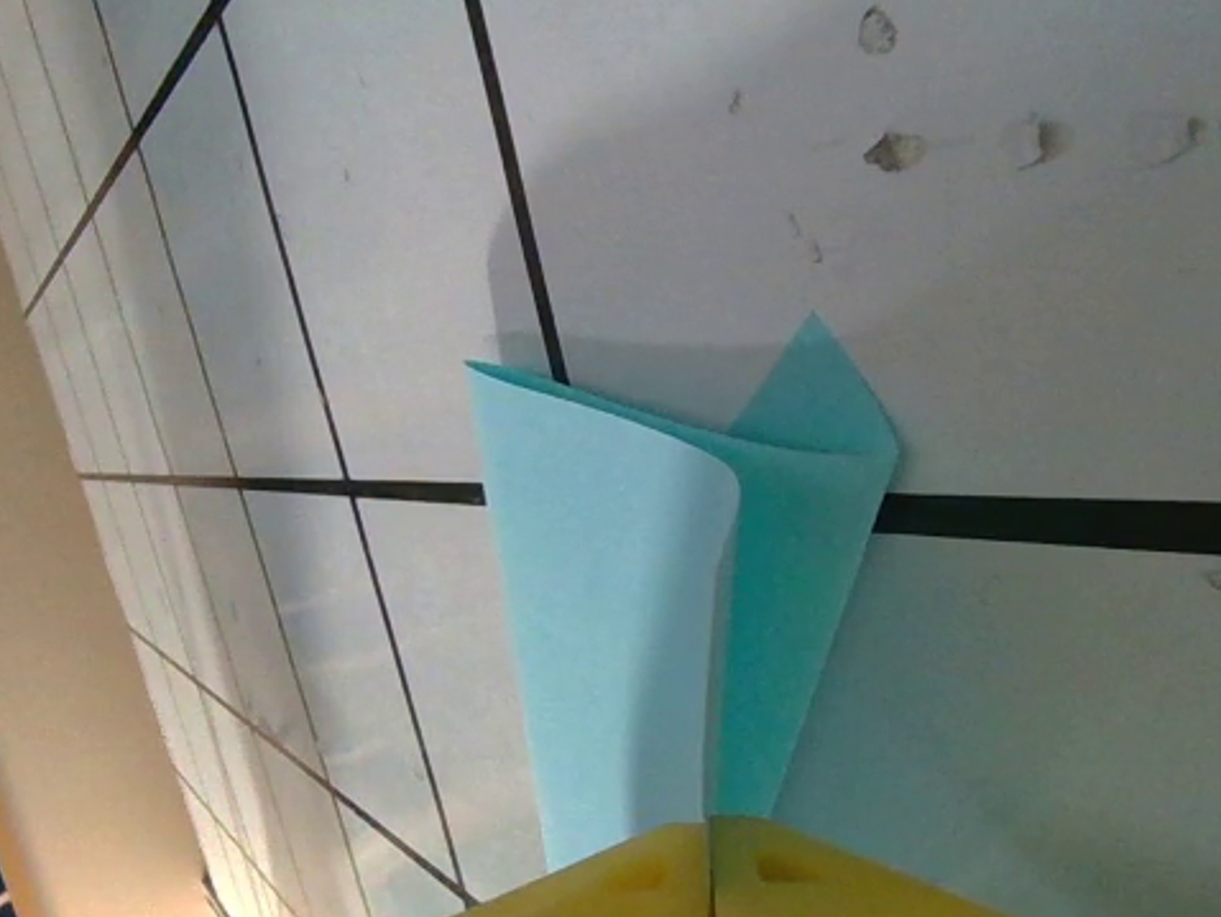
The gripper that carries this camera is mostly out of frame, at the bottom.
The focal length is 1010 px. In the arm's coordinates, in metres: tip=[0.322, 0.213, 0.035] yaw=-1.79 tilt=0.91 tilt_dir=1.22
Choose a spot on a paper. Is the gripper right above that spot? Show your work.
Paper: at (678, 555)
Spot straight below the gripper: (886, 772)
Gap right in the image ≈ -0.028 m
Gap up in the image ≈ 0.017 m
Image right, in the arm's axes = (cos(yaw), sin(yaw)) = (cos(-1.79), sin(-1.79)) = (-0.217, -0.976)
Image up, in the arm's axes = (-sin(yaw), cos(yaw)) = (0.976, -0.217)
Move = gap right * image right + gap up * image up = -0.028 * (-0.217, -0.976) + 0.017 * (0.976, -0.217) = (0.023, 0.024) m
New position = tip + move = (0.322, 0.213) + (0.023, 0.024) = (0.345, 0.237) m
Length of the move = sqrt(0.023^2 + 0.024^2) = 0.033 m
Lined up (within 0.02 m)? 0.033 >= 0.02, so no
